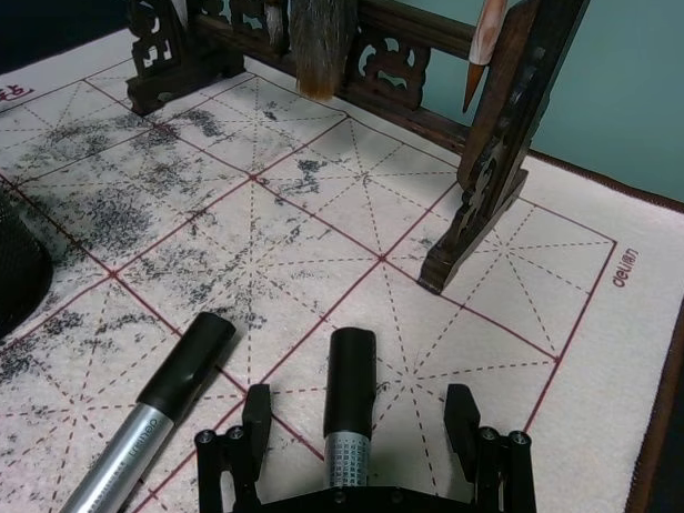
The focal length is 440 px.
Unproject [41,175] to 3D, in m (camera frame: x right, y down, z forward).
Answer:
(-0.184, -0.049, 0.265)

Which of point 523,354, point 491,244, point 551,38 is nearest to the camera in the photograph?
point 551,38

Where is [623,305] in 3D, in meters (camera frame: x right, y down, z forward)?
(0.142, 0.025, 0.220)

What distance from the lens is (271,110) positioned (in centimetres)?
32.5

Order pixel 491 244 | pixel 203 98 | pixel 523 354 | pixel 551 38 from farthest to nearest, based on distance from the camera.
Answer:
pixel 203 98, pixel 491 244, pixel 523 354, pixel 551 38

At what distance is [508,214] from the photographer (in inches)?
10.31

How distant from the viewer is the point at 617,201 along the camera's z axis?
0.888 ft

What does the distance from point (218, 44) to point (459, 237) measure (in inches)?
9.62

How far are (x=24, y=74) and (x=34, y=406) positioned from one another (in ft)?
0.976

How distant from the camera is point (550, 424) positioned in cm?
17.8

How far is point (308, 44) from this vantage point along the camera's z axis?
0.206 m

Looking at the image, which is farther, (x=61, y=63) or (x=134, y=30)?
(x=61, y=63)

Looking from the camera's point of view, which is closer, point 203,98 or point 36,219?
point 36,219

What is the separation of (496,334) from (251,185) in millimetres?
163

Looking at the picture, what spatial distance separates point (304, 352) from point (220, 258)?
0.236ft

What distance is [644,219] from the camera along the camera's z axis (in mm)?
261

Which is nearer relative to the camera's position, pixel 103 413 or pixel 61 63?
pixel 103 413

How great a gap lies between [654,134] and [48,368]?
1.132ft

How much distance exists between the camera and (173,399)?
0.165 metres

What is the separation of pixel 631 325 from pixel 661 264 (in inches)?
2.07

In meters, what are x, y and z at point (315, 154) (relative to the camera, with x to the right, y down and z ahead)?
(-0.017, -0.068, 0.292)

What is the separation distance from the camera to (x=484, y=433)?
5.39 inches

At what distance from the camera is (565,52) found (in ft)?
0.557
